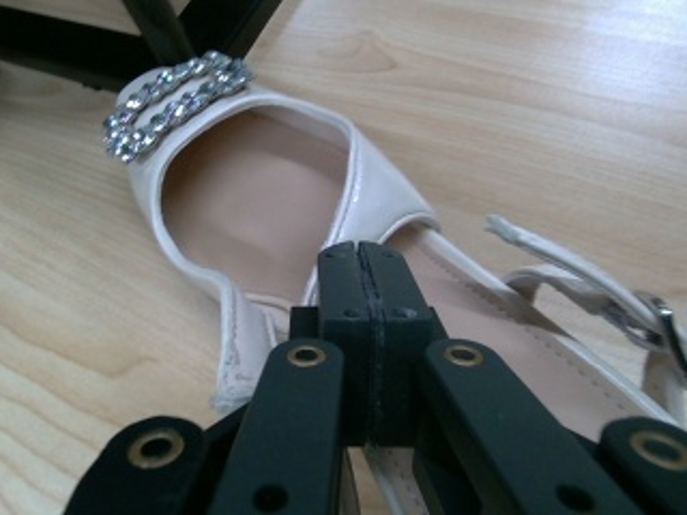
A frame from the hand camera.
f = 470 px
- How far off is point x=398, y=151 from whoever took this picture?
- I'd estimate 19.1 centimeters.
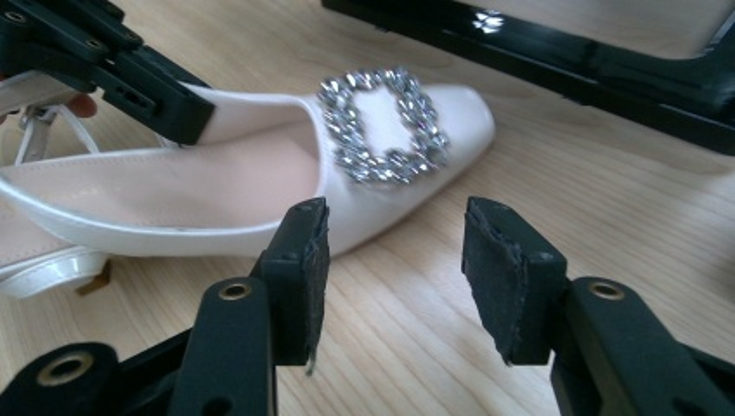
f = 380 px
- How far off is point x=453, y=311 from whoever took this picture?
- I'd estimate 14.5 centimeters.
